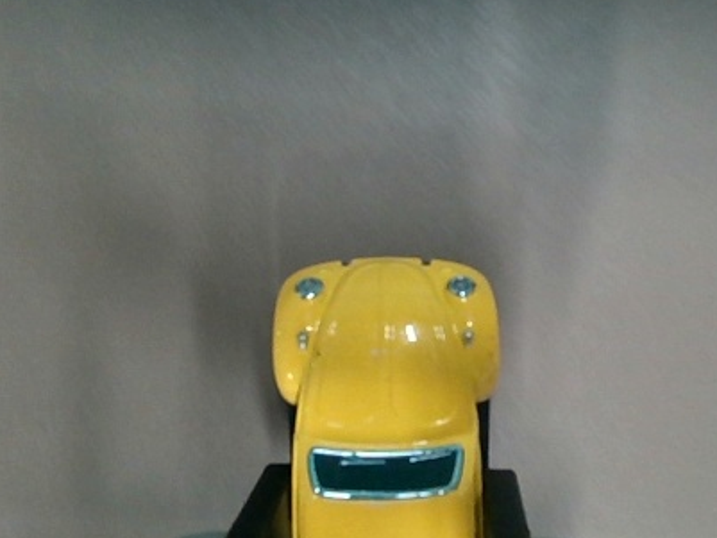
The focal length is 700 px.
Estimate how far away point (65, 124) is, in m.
0.159
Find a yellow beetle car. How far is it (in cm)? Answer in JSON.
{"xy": [385, 342], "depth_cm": 13.9}
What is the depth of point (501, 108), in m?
0.166
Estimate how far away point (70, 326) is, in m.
0.167
